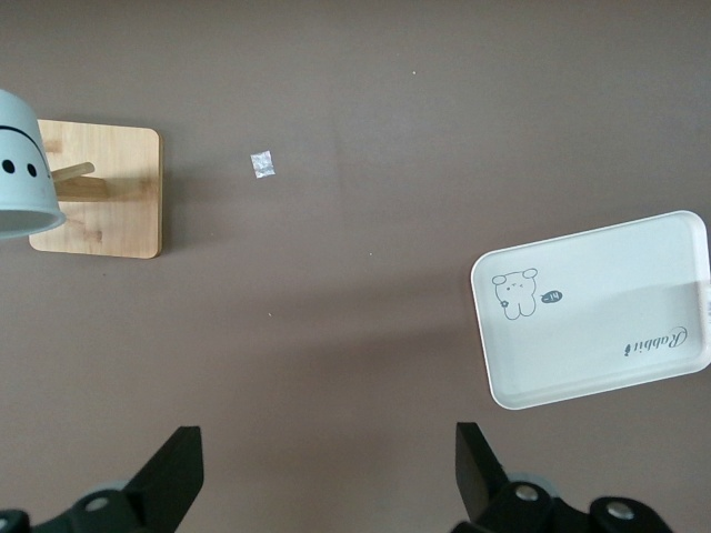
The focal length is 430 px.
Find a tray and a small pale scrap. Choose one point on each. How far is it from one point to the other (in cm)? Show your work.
Tray: pixel (593, 311), depth ≈ 56.3 cm
Small pale scrap: pixel (262, 163), depth ≈ 53.8 cm
Offset in the image plane ≈ 46.9 cm
Depth offset = 56.3 − 53.8 = 2.5 cm
Total distance = √(offset in the image plane² + depth offset²) = √(46.9² + 2.5²) = 47.0 cm
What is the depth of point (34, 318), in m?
0.562
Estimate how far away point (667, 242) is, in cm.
55.1
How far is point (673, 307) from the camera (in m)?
0.563
